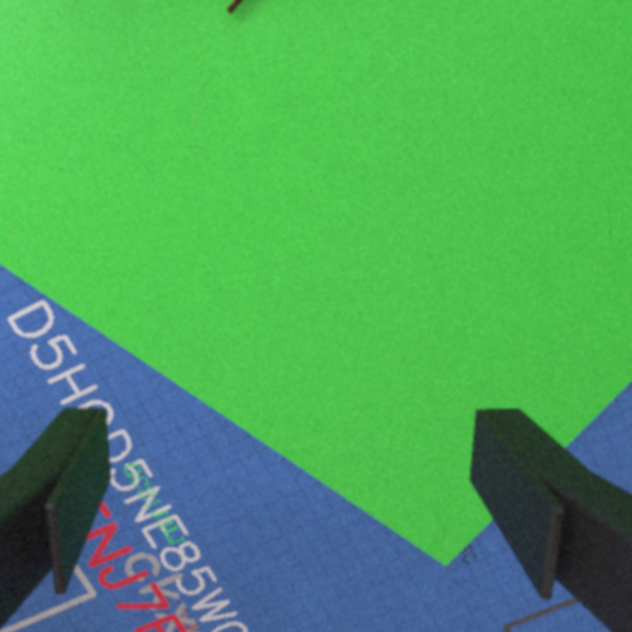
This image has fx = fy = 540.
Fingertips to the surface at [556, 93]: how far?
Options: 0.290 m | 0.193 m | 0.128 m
0.193 m
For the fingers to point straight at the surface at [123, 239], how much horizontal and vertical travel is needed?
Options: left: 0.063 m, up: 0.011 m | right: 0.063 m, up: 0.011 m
left: 0.063 m, up: 0.011 m
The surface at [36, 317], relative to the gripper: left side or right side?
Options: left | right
left
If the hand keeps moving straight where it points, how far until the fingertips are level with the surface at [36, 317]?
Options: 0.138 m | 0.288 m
0.138 m
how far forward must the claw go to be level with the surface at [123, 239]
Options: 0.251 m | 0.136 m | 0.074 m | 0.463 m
0.136 m
